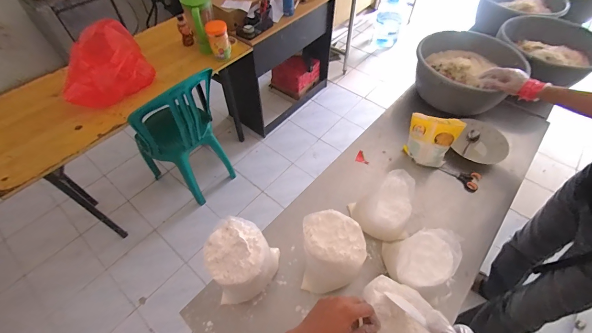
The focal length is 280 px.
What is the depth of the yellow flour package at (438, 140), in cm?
88.2
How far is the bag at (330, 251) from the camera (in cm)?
64.8
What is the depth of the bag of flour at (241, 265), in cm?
62.1
